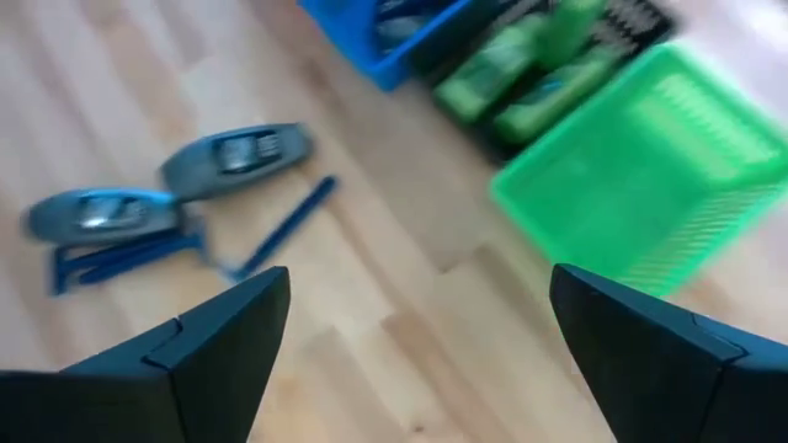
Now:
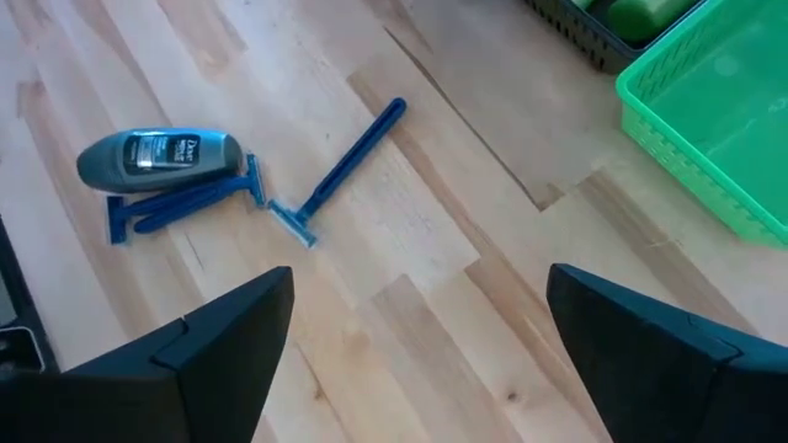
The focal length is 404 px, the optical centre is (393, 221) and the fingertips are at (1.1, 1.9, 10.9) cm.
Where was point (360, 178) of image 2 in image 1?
[296, 241]
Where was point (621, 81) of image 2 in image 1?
[493, 185]
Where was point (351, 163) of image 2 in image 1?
[289, 228]
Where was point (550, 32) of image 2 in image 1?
[453, 129]
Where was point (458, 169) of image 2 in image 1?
[378, 237]
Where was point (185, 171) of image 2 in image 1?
[133, 230]
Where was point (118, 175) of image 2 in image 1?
[67, 230]
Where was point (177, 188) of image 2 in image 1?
[125, 245]
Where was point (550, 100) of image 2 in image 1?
[451, 182]
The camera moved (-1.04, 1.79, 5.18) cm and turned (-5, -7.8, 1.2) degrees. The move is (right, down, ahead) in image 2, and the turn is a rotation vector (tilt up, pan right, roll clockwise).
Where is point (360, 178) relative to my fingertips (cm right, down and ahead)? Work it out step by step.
Same point in image 1: (296, 241)
Lens distortion: small
Without the rotation = (296, 241) rotated by (5, 7.8, -1.2) degrees = (353, 207)
Shift in y = 207 - 178 = 29 px
Pixels from centre = 207 - 221 = -14 px
Depth = (focal length * move down - pixels from centre * move ahead) / shift = (404 * 1.79 - (-14) * 5.18) / 29 = (723.16 - (-72.52)) / 29 = 795.68 / 29 = 27.4 cm
Right of the camera = (x - centre x) * depth / focal length = (360 - 393) * 27.4 / 404 = -2.2 cm
Down from the camera = (y - centre y) * depth / focal length = (178 - 221) * 27.4 / 404 = -2.9 cm
Offset = (right, down, depth) - fingertips = (-2.2, -2.9, 27.4) - (1.1, 1.9, 10.9) = (-3.3, -4.8, 16.5) cm
Between the fingers? no
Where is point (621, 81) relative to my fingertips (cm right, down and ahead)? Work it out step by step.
Same point in image 1: (493, 185)
Lens distortion: small
Without the rotation = (493, 185) rotated by (5, 7.8, -1.2) degrees = (554, 144)
Shift in x = 554 - 621 = -67 px
Pixels from centre = 554 - 393 = 161 px
Depth = (focal length * move right - pixels from centre * move ahead) / shift = (404 * (-1.04) - 161 * 5.18) / (-67) = (-420.16 - 833.98) / (-67) = -1254.14 / (-67) = 18.7 cm
Right of the camera: about 10.7 cm
Down from the camera: about -6.6 cm
Offset = (right, down, depth) - fingertips = (10.7, -6.6, 18.7) - (1.1, 1.9, 10.9) = (9.6, -8.5, 7.8) cm
Between the fingers? no
